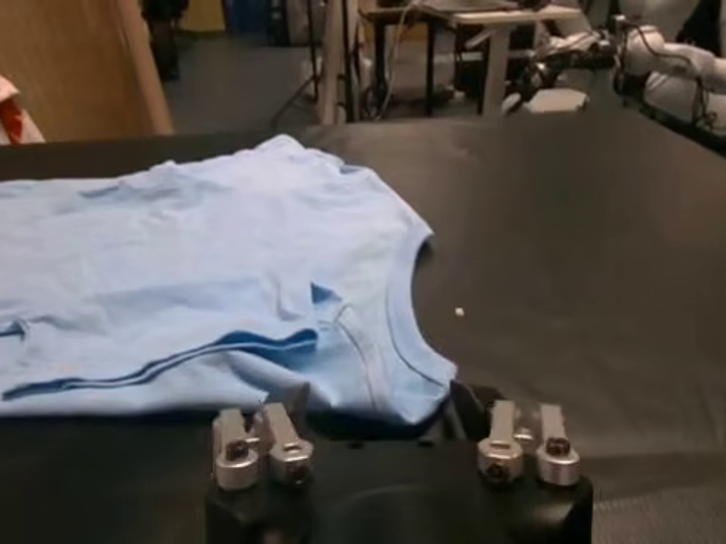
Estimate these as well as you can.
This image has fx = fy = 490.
### Camera distance of the spot at (429, 246) in centimeters? Round it.
37

### Which is closer to where the photo was taken from, the spot at (420, 123) or the spot at (265, 324)?
spot at (265, 324)

### Is the spot at (700, 425) nearer to the camera than the spot at (620, 36), or the other way round?
spot at (700, 425)

### Does the gap between the lens and the spot at (188, 154) exceed 24 cm? Reply YES or NO.
YES.

### How far from the camera would you say the spot at (5, 385) is in centimeters? Round it.
26

### How far do you reckon the spot at (620, 36) is from the spot at (420, 123) in centimeters? Round it.
99

